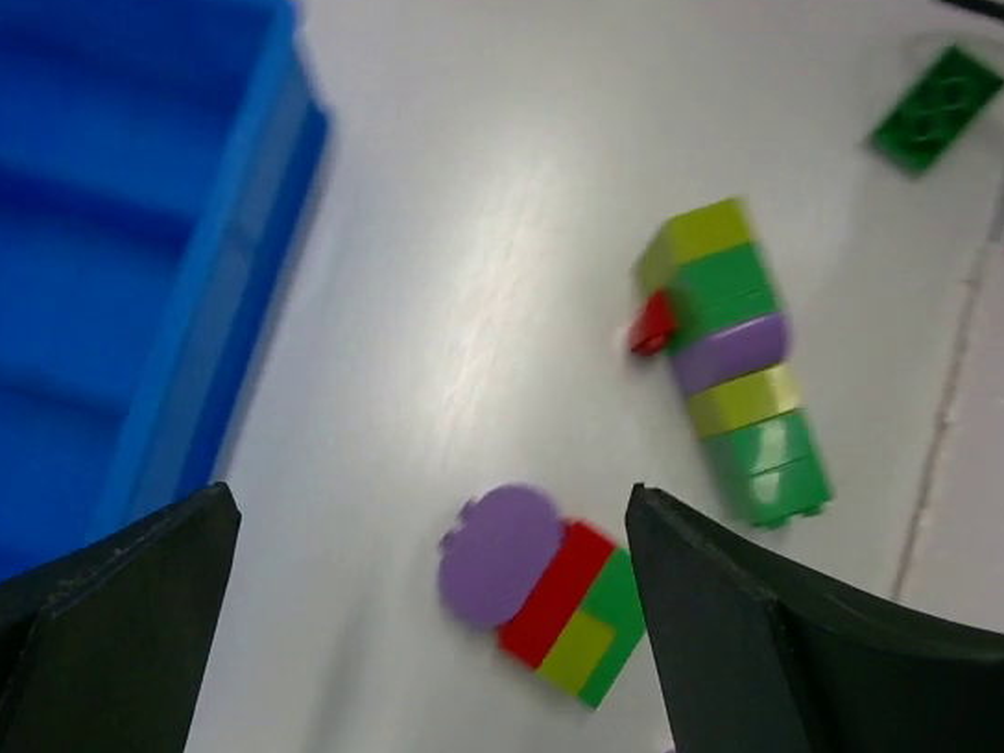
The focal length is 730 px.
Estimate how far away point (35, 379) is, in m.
0.338
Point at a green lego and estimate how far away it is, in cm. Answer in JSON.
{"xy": [953, 93], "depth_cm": 32.8}
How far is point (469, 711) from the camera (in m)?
0.322
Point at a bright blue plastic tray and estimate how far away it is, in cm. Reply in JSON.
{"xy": [95, 143], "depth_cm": 35.4}
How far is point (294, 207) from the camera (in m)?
0.340
